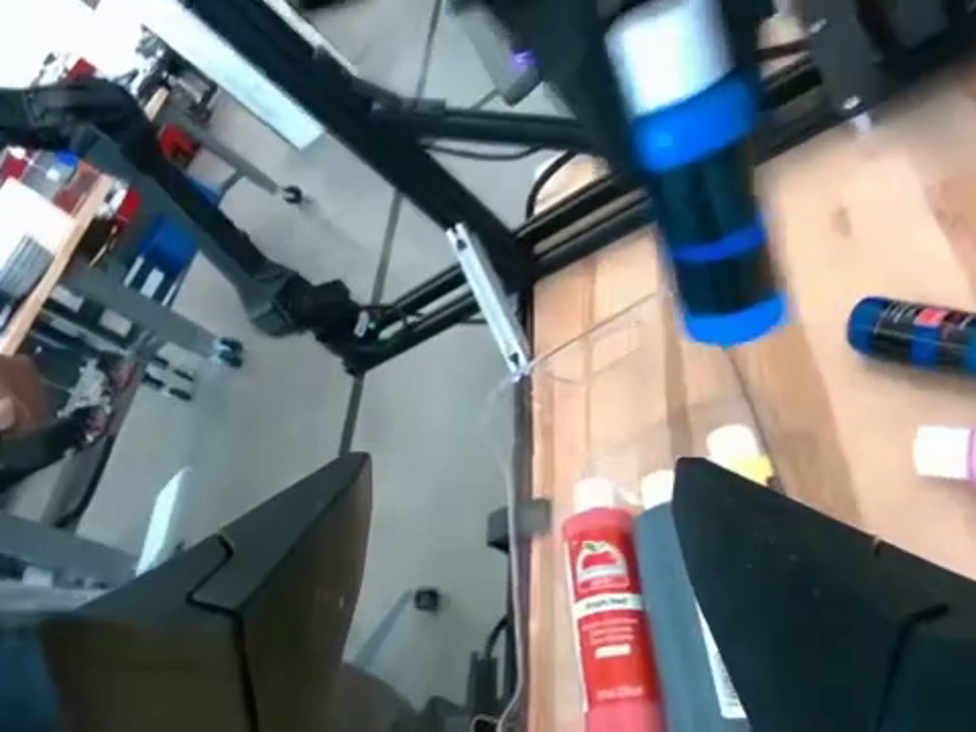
If a pan meant to centre the white cap at (942, 444) went the wrong way, which edge of the view would the white cap at (942, 444) drift toward, right or left?
right
A hand reaching in from which edge of the photo is more likely to knock the white cap at (942, 444), right or left?
right
Which way must the camera pan, left or right, for the bottle at (942, 338) to arrive at the middle of the frame?
right
